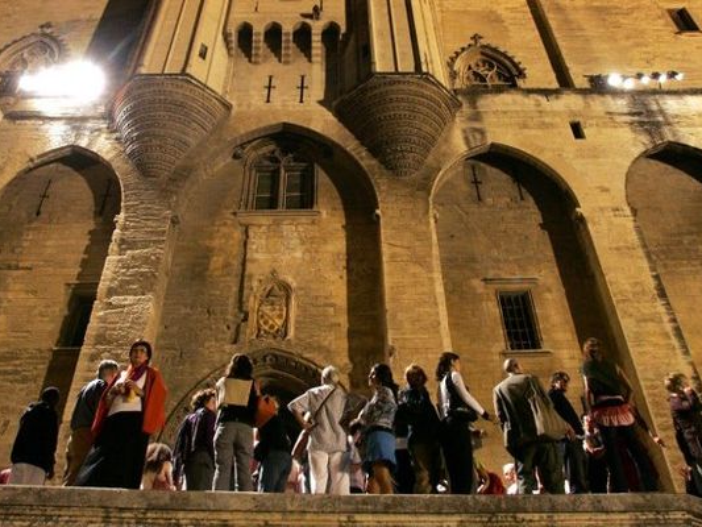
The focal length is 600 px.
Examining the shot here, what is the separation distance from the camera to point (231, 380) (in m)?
5.09

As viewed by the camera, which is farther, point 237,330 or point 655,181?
point 655,181

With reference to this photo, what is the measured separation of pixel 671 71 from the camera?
1462 centimetres

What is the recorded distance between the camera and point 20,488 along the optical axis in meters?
4.00

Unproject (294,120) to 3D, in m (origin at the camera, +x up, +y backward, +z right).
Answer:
(3.06, -12.75, -1.21)

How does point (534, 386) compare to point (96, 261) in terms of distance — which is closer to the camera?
point (534, 386)

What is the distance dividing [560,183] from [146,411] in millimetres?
9772

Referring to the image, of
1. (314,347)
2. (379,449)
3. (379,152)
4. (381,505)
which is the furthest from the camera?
(379,152)

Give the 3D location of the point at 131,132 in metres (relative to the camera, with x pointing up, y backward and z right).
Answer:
(2.63, -11.96, -4.42)

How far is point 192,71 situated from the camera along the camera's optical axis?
12.5 metres

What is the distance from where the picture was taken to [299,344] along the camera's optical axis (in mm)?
10091

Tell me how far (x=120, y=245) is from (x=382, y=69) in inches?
249

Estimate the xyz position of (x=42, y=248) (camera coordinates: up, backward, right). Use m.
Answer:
(0.29, -11.48, -5.94)

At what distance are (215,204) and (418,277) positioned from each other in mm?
4535

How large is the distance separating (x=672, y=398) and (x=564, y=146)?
7696 mm

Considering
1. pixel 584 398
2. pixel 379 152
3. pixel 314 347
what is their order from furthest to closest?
pixel 379 152
pixel 314 347
pixel 584 398

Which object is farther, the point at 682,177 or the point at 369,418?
the point at 682,177

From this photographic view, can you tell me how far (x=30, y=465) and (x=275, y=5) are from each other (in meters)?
12.7

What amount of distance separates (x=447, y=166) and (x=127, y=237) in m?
6.28

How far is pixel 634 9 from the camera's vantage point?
16823 millimetres

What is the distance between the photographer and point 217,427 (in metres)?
5.00

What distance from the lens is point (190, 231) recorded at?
11.6m

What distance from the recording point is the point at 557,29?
16.0 m
